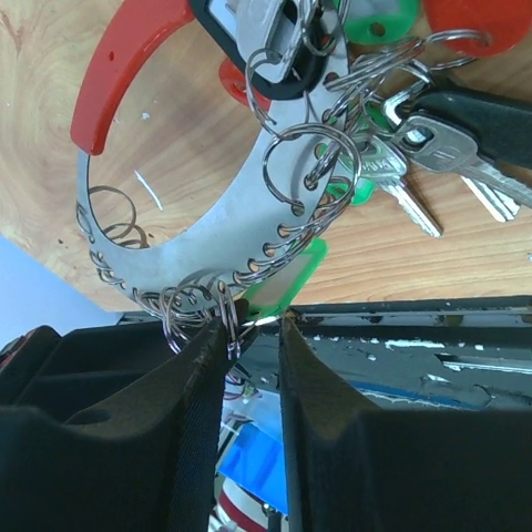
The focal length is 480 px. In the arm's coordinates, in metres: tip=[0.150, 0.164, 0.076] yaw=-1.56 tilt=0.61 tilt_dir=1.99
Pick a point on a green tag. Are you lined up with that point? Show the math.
Green tag: pixel (270, 296)
Going straight down, the gripper lands at: (284, 278)
Offset right in the picture ≈ -0.002 m
Offset up in the picture ≈ -0.006 m
Picture right, in the arm's axes = (cos(yaw), sin(yaw)) = (cos(-1.56), sin(-1.56)) = (0.011, -1.000)
Picture up, in the arm's axes = (-sin(yaw), cos(yaw)) = (1.000, 0.011)
Move = offset right * picture right + offset up * picture up = -0.002 * (0.011, -1.000) + (-0.006) * (1.000, 0.011) = (-0.006, 0.002) m
New position = tip + move = (0.150, 0.164) + (-0.006, 0.002) = (0.144, 0.166) m
Distance to move = sqrt((-0.006)^2 + 0.002^2) = 0.006 m
Lined up (within 0.02 m)? 0.006 < 0.02, so yes
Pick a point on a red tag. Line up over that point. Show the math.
Red tag: pixel (512, 22)
Going straight down, the gripper lands at: (284, 278)
Offset right in the picture ≈ 0.027 m
Offset up in the picture ≈ 0.079 m
Picture right, in the arm's axes = (cos(yaw), sin(yaw)) = (cos(-1.56), sin(-1.56)) = (0.011, -1.000)
Picture up, in the arm's axes = (-sin(yaw), cos(yaw)) = (1.000, 0.011)
Move = offset right * picture right + offset up * picture up = 0.027 * (0.011, -1.000) + 0.079 * (1.000, 0.011) = (0.079, -0.026) m
New position = tip + move = (0.150, 0.164) + (0.079, -0.026) = (0.229, 0.138) m
Distance to move = sqrt(0.079^2 + (-0.026)^2) = 0.083 m
Lined up before the move (within 0.02 m)? 0.083 >= 0.02, so no
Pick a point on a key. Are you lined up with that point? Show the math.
Key: pixel (447, 152)
Going straight down, the gripper lands at: (284, 278)
Offset right in the picture ≈ 0.026 m
Offset up in the picture ≈ 0.044 m
Picture right, in the arm's axes = (cos(yaw), sin(yaw)) = (cos(-1.56), sin(-1.56)) = (0.011, -1.000)
Picture up, in the arm's axes = (-sin(yaw), cos(yaw)) = (1.000, 0.011)
Move = offset right * picture right + offset up * picture up = 0.026 * (0.011, -1.000) + 0.044 * (1.000, 0.011) = (0.044, -0.026) m
New position = tip + move = (0.150, 0.164) + (0.044, -0.026) = (0.194, 0.138) m
Distance to move = sqrt(0.044^2 + (-0.026)^2) = 0.051 m
Lined up (within 0.02 m)? 0.051 >= 0.02, so no
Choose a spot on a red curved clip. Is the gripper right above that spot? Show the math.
Red curved clip: pixel (146, 21)
Going straight down, the gripper lands at: (284, 278)
Offset right in the picture ≈ -0.065 m
Offset up in the picture ≈ 0.052 m
Picture right, in the arm's axes = (cos(yaw), sin(yaw)) = (cos(-1.56), sin(-1.56)) = (0.011, -1.000)
Picture up, in the arm's axes = (-sin(yaw), cos(yaw)) = (1.000, 0.011)
Move = offset right * picture right + offset up * picture up = -0.065 * (0.011, -1.000) + 0.052 * (1.000, 0.011) = (0.051, 0.066) m
New position = tip + move = (0.150, 0.164) + (0.051, 0.066) = (0.201, 0.230) m
Distance to move = sqrt(0.051^2 + 0.066^2) = 0.083 m
Lined up (within 0.02 m)? 0.083 >= 0.02, so no
